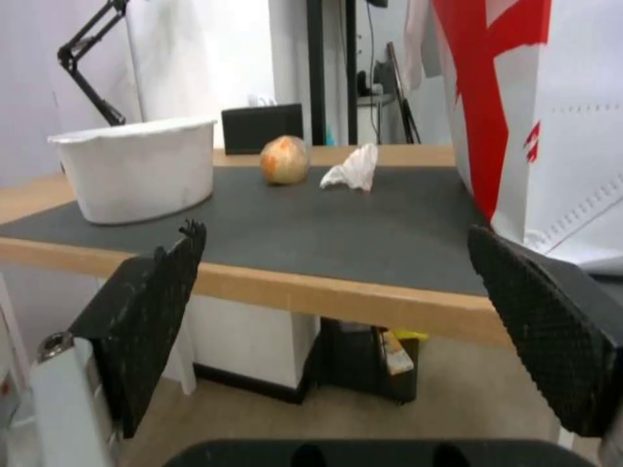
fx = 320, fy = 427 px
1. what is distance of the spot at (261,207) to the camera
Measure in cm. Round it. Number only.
47
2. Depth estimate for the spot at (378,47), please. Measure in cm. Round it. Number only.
284
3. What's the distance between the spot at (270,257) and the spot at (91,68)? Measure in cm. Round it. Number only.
119
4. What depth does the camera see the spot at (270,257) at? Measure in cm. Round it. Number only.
34
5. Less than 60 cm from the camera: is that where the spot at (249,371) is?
nope
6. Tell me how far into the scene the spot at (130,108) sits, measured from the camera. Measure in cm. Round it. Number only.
112
